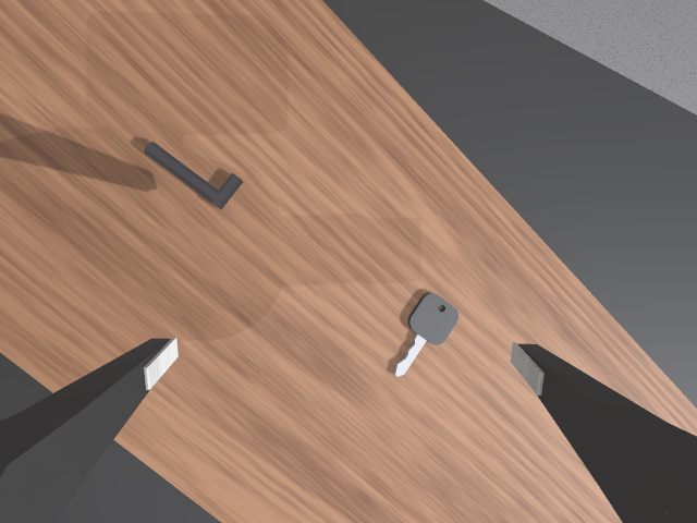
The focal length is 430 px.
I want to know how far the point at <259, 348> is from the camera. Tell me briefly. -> Approximately 8.4 inches.
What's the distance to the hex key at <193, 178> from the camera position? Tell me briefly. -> 7.9 inches or so.
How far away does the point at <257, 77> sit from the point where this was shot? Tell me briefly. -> About 8.3 inches.
